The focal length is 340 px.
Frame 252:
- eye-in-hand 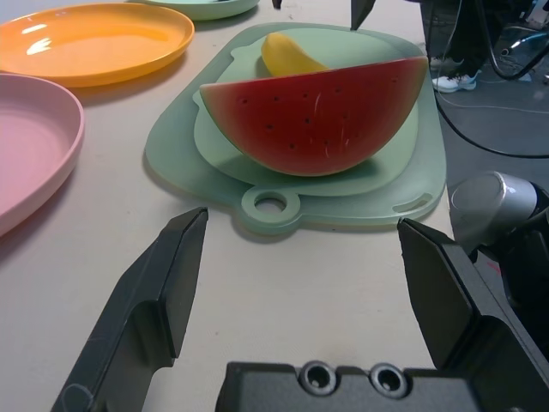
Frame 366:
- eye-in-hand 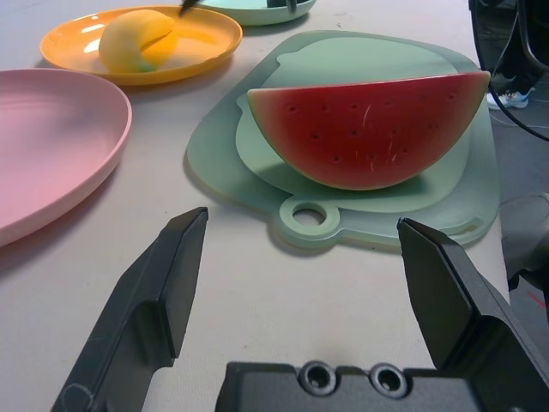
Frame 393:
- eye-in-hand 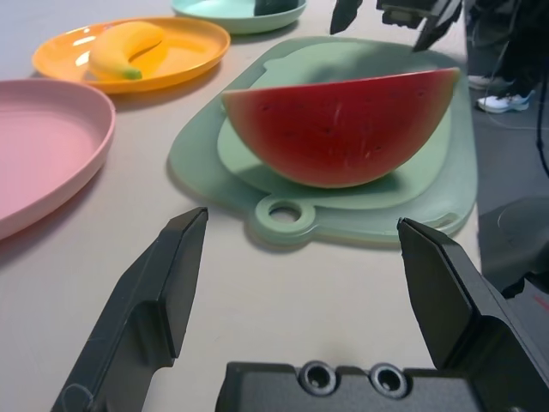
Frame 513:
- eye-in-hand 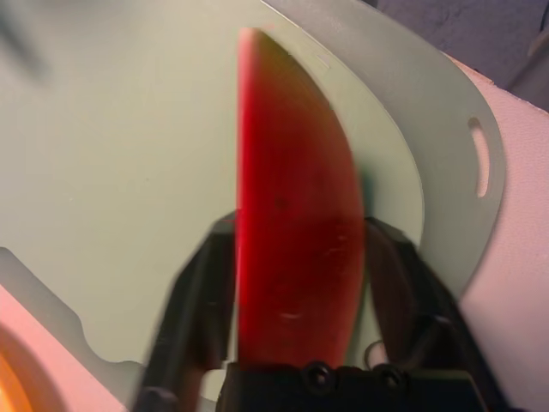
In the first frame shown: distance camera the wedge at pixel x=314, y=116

19.1 cm

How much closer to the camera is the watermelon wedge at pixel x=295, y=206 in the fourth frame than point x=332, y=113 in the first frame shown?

10.3 cm

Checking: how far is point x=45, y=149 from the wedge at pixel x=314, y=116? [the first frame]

18.6 cm

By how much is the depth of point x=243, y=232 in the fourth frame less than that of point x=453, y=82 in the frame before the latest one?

10.1 cm

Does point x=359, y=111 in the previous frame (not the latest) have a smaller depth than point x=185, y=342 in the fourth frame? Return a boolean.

false

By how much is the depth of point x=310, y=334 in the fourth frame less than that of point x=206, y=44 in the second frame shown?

29.0 cm

